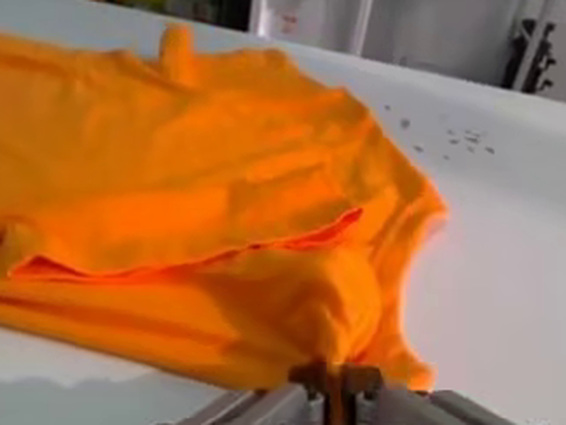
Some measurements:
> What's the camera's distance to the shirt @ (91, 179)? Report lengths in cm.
approx. 31.9 cm
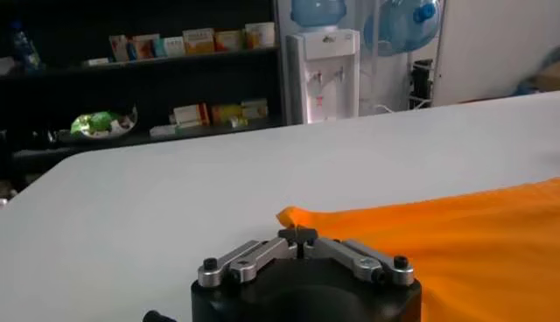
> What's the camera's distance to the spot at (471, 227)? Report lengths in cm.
approx. 23.4 cm
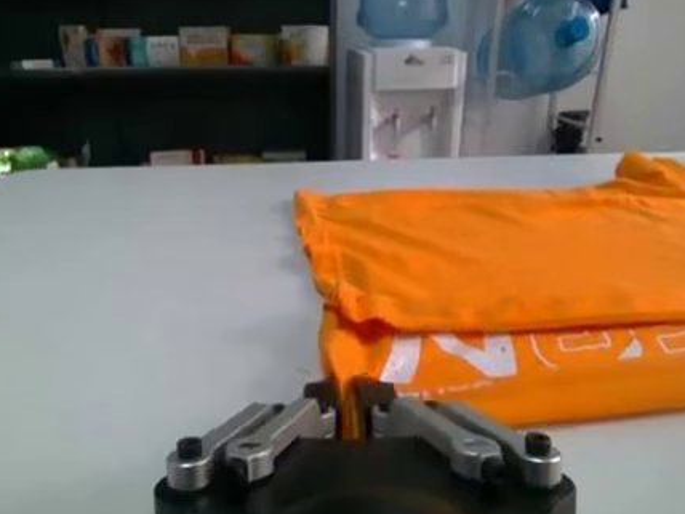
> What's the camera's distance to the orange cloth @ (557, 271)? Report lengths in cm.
approx. 34.3 cm
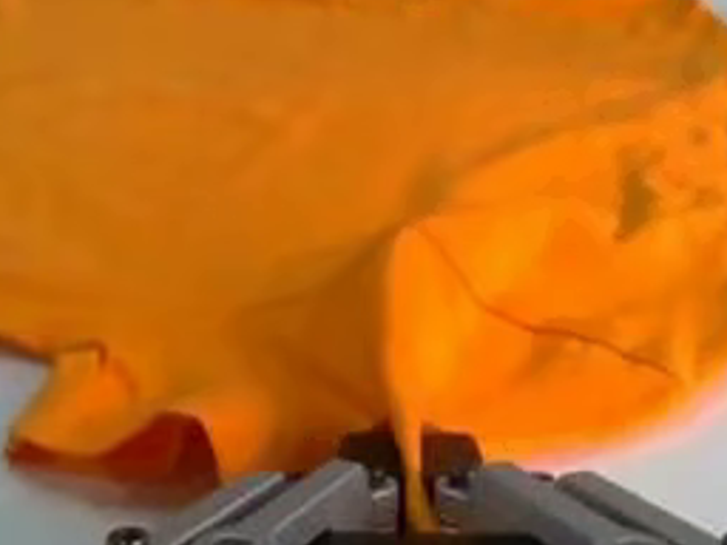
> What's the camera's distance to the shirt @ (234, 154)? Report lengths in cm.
approx. 38.5 cm
